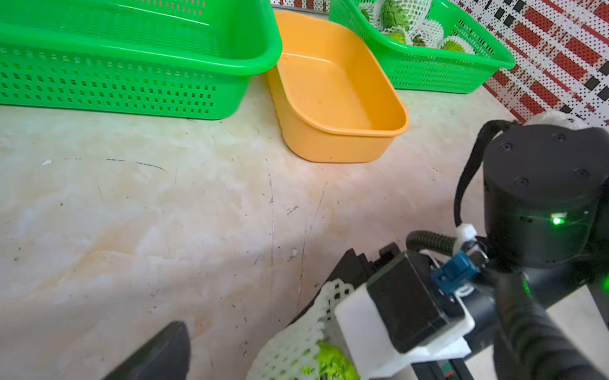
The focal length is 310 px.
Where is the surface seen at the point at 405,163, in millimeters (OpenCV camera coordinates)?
(145, -36, 429)

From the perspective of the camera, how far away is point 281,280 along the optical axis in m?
0.286

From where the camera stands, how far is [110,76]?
0.290 meters

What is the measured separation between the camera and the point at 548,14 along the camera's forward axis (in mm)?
588

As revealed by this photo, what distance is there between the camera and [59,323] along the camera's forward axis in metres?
0.231

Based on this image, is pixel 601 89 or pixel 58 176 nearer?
pixel 58 176

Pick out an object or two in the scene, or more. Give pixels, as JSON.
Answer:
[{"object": "foam net", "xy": [285, 369]}]

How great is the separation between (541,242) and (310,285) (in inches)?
7.50

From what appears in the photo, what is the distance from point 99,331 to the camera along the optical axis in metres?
0.234

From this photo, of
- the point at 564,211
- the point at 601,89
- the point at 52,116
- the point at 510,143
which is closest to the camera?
the point at 564,211

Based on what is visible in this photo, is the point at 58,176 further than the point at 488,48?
No

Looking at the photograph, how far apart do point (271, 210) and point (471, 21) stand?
648 millimetres

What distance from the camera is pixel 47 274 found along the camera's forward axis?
24.5 cm

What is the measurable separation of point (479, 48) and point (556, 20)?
159 millimetres

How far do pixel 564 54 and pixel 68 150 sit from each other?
834 millimetres

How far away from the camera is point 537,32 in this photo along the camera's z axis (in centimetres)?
61.2

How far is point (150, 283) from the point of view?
10.18 inches

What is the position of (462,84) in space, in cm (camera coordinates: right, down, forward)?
(31.6, -19.7, 57.9)
